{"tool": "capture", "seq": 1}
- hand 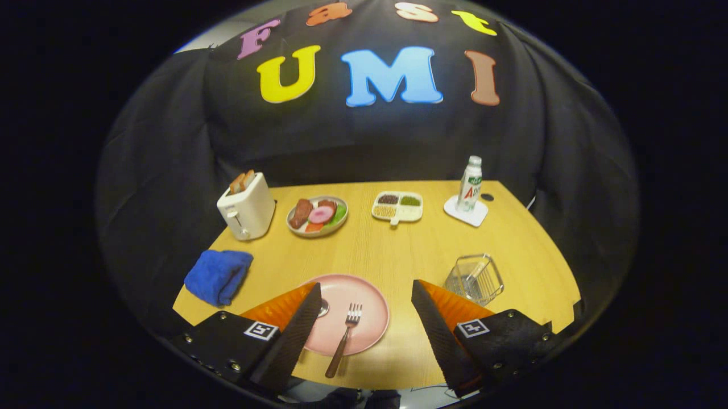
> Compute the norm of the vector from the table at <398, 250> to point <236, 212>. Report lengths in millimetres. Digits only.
445
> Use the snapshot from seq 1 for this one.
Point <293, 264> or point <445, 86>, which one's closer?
point <293, 264>
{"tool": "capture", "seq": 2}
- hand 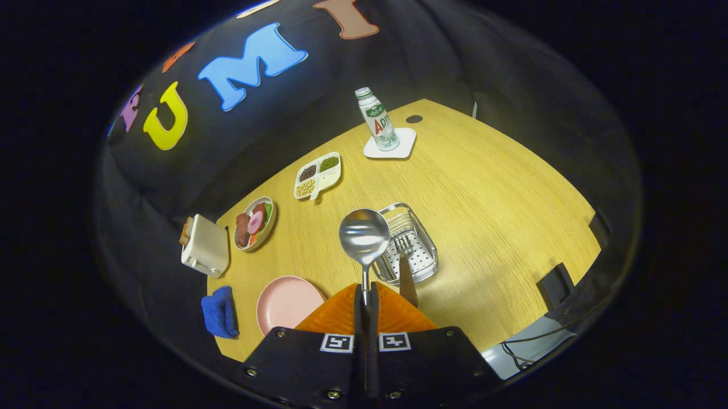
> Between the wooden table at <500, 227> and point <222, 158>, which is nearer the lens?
wooden table at <500, 227>
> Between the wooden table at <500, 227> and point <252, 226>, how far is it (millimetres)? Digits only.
585
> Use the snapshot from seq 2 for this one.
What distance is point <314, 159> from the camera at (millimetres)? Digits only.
579
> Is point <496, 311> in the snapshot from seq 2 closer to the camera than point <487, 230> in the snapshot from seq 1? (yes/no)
Yes.
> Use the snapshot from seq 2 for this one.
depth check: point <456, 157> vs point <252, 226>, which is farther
point <252, 226>
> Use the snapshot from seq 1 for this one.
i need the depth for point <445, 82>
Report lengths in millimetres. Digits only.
470
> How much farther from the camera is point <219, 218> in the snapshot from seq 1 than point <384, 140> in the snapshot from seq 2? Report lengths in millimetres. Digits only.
327
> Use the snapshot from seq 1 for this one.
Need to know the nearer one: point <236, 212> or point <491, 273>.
point <491, 273>
